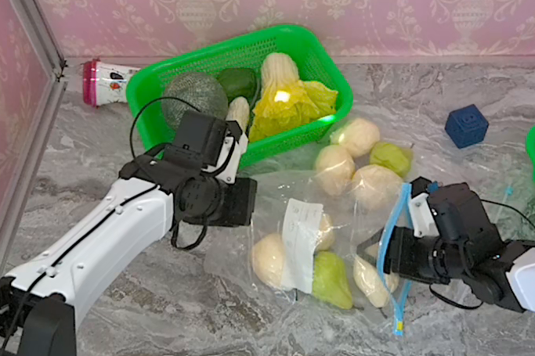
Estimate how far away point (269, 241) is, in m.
0.893
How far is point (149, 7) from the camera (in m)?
1.154
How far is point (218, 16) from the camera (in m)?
1.175
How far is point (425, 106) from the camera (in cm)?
115.3
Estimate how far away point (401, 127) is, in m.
1.114
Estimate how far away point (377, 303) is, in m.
0.866
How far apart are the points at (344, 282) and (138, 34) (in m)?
0.673
